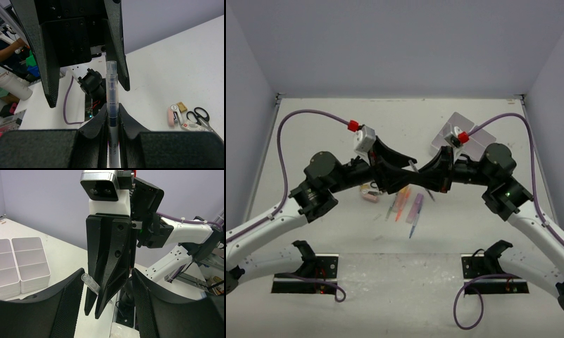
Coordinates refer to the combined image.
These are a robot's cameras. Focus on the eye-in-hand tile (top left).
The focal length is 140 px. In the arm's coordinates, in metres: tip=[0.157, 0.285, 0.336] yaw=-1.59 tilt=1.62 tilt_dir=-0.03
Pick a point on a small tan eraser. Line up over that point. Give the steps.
Small tan eraser: pixel (181, 106)
Going straight down, the gripper lands at: (159, 167)
Error right in the image ≈ 0.107 m
Error up in the image ≈ 0.167 m
Image right, in the arm's axes = (cos(yaw), sin(yaw)) = (cos(-1.59), sin(-1.59)) = (-0.019, -1.000)
Image up, in the arm's axes = (-sin(yaw), cos(yaw)) = (1.000, -0.019)
Move = error right · image right + error up · image up = 0.107 · (-0.019, -1.000) + 0.167 · (1.000, -0.019) = (0.165, -0.110) m
Goal = tip + move = (0.157, 0.285) + (0.165, -0.110) = (0.322, 0.175) m
Length of the move = √(0.165² + (-0.110)²) = 0.198 m
Lined up to begin with (within 0.02 m)? 0.198 ≥ 0.02, so no
